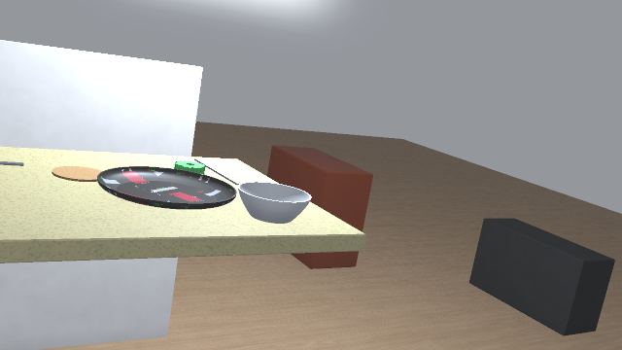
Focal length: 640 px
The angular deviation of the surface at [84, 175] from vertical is 89°.
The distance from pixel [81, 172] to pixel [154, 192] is 6 inches.
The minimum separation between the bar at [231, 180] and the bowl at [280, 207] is 6 inches.
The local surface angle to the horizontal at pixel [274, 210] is 61°.
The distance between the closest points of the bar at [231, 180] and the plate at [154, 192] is 3 inches.
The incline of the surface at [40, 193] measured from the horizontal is 0°.
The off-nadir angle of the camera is 78°.
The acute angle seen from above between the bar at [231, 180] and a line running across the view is 56°.
